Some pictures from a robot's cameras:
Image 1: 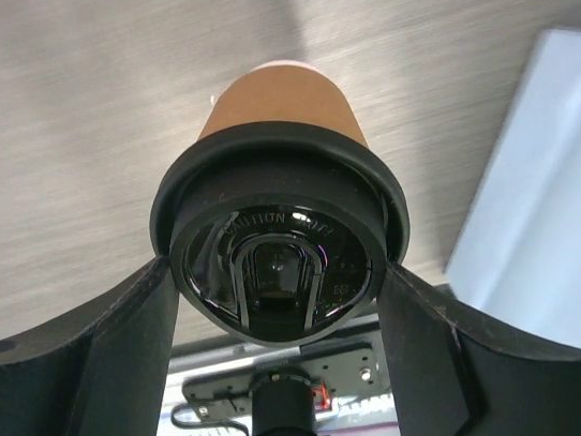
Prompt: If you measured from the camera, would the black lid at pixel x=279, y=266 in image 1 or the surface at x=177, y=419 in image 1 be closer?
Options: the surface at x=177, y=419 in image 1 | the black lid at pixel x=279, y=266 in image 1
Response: the surface at x=177, y=419 in image 1

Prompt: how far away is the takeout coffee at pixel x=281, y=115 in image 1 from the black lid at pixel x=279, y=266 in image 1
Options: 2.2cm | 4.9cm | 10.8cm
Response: 4.9cm

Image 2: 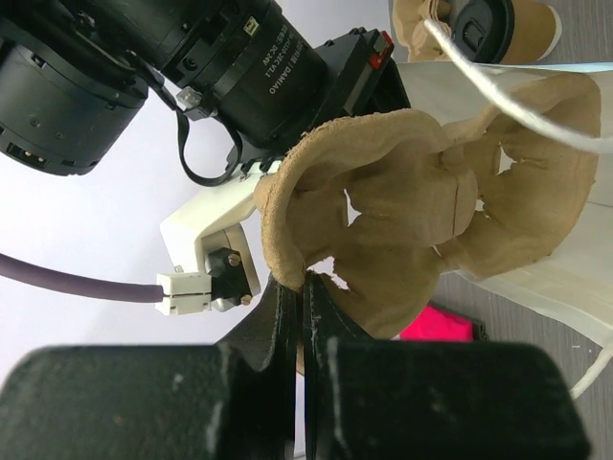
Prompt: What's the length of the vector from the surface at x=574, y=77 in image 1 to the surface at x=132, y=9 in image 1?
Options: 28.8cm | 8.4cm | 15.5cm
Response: 28.8cm

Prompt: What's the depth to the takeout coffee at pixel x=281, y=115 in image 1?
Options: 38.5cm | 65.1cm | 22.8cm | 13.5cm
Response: 13.5cm

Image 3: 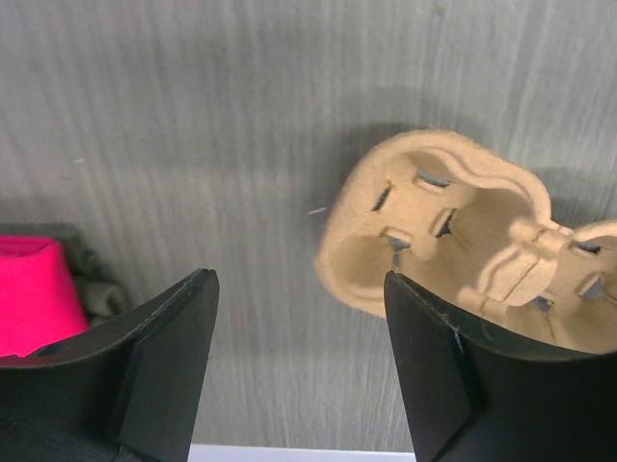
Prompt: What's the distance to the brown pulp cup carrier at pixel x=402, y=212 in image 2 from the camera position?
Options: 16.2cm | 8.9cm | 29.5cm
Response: 16.2cm

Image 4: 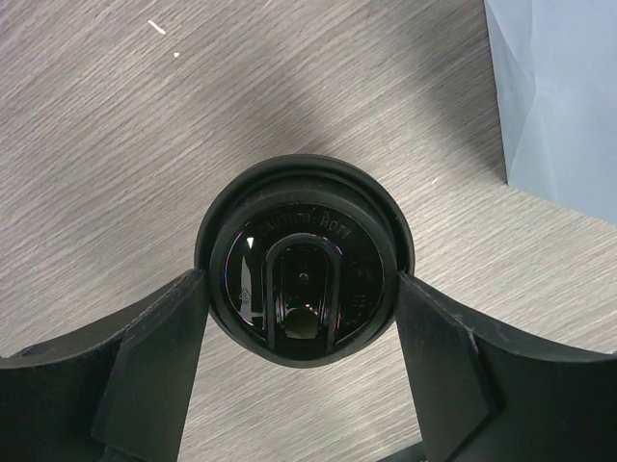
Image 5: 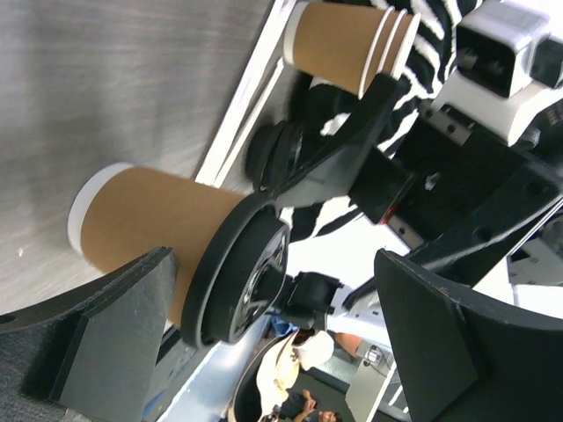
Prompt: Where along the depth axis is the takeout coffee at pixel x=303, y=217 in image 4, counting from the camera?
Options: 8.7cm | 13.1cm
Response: 13.1cm

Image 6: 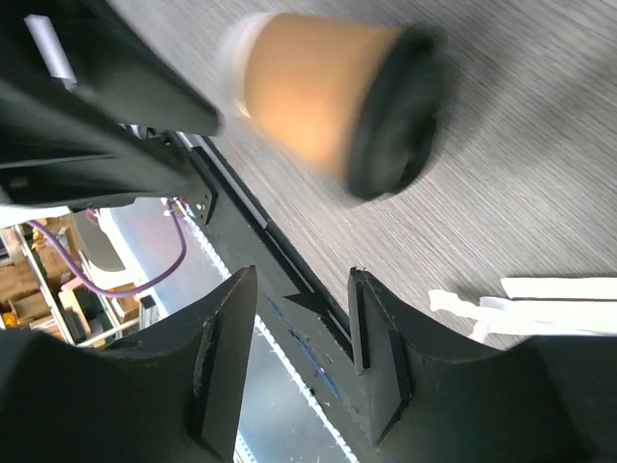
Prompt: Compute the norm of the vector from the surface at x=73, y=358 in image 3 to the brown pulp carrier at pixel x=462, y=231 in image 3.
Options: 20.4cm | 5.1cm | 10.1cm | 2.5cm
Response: 20.4cm

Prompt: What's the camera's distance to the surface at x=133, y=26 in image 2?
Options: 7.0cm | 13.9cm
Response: 13.9cm

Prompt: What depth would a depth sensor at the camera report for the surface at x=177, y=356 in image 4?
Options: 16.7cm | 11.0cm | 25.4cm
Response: 11.0cm

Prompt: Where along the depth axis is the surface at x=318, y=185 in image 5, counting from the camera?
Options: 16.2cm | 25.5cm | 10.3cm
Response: 25.5cm

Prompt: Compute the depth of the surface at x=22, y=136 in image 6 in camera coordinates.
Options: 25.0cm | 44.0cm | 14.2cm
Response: 14.2cm

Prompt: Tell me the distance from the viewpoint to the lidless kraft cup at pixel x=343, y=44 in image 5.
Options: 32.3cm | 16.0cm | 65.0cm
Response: 32.3cm

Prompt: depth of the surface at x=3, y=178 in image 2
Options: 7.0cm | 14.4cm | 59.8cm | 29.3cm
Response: 59.8cm

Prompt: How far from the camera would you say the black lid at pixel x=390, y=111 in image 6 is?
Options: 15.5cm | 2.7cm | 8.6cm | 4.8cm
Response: 15.5cm

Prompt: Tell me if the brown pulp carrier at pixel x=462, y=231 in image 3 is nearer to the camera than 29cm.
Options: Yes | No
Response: Yes

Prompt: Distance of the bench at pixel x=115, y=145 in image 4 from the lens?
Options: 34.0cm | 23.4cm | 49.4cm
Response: 23.4cm

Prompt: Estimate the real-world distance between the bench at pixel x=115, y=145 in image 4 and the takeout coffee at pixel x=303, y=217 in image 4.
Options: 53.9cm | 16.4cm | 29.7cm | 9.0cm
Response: 16.4cm

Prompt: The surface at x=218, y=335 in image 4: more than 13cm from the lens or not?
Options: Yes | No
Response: Yes

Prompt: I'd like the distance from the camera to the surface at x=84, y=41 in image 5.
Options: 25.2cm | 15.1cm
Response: 15.1cm

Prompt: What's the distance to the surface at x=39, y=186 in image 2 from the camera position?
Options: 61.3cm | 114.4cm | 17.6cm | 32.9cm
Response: 61.3cm

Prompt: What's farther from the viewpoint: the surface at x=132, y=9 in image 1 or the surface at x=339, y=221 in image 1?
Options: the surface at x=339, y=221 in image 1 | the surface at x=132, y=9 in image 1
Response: the surface at x=132, y=9 in image 1

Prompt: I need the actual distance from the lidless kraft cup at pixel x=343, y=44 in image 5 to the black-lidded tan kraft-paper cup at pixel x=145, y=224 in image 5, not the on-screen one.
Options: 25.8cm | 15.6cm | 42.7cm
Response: 25.8cm

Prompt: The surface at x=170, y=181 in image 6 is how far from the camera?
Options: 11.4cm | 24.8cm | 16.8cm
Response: 16.8cm

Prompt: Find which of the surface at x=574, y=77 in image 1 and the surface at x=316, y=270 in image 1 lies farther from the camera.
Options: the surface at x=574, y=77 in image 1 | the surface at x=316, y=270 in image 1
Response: the surface at x=574, y=77 in image 1

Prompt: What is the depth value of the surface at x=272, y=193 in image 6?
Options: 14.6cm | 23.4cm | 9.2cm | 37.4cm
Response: 37.4cm

